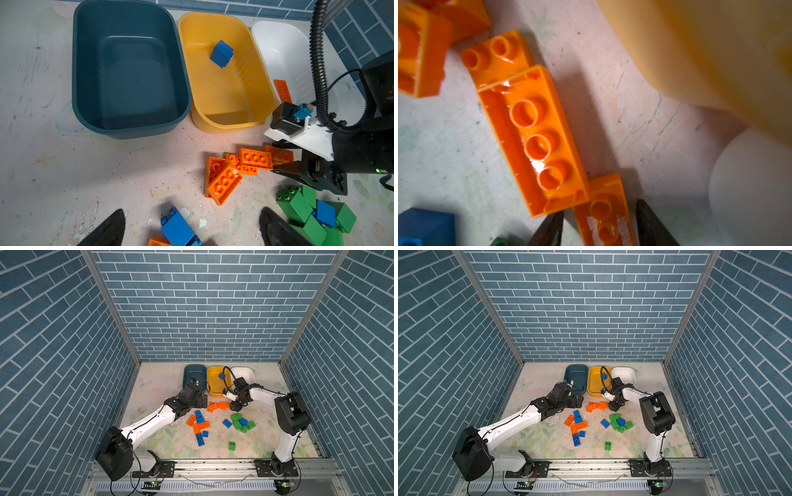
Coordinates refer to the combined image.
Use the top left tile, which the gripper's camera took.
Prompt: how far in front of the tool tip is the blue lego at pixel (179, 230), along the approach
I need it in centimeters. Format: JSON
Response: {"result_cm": 5.6}

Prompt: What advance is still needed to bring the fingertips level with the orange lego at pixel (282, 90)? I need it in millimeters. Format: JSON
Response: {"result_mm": 280}

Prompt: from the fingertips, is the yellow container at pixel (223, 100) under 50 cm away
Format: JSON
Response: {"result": true}

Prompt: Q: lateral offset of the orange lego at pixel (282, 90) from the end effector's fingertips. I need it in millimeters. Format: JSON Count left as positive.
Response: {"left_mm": -225}

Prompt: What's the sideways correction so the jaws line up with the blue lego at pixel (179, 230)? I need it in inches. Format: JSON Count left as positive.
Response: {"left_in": 0.7}

